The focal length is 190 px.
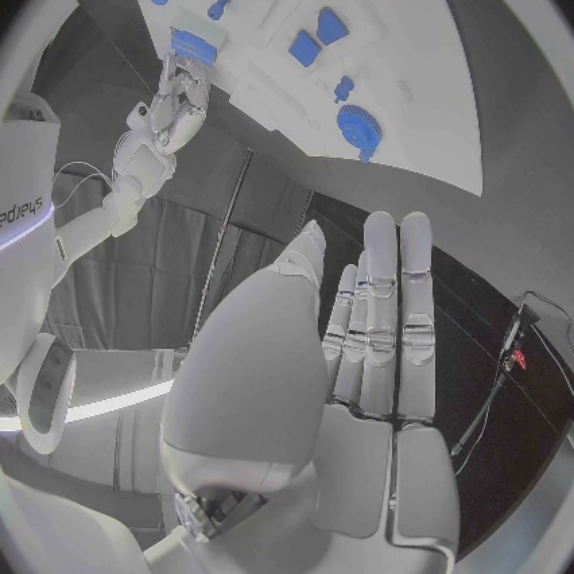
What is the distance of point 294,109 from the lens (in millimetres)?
243

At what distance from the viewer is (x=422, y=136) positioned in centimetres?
13.5

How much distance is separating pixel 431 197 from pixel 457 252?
6.71 inches

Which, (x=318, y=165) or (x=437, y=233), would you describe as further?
(x=318, y=165)

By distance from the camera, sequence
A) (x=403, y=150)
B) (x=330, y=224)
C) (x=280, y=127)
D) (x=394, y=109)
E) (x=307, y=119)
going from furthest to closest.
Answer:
(x=330, y=224) → (x=280, y=127) → (x=307, y=119) → (x=403, y=150) → (x=394, y=109)

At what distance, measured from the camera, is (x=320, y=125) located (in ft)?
0.855

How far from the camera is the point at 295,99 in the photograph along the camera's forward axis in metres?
0.218

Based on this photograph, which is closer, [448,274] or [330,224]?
[448,274]

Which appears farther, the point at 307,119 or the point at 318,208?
the point at 318,208

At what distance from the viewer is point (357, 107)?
164 millimetres

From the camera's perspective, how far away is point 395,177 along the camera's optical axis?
0.838ft

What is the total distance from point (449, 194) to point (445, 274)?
0.582 metres

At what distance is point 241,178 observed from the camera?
859mm

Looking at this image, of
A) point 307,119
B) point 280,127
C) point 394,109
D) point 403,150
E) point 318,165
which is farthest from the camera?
point 318,165

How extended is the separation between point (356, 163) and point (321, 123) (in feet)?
0.340

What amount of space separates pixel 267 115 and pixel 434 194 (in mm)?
320

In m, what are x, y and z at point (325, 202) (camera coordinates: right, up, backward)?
(0.221, 0.397, -1.017)

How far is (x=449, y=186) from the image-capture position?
0.536 ft

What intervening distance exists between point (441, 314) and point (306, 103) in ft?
2.476

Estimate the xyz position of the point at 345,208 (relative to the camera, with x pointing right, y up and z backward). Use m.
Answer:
(0.311, 0.341, -0.918)

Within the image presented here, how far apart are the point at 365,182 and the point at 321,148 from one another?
0.384 ft

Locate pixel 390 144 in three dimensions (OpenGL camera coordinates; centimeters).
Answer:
(13.1, 14.9, -18.8)

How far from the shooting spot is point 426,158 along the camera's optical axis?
0.518 ft
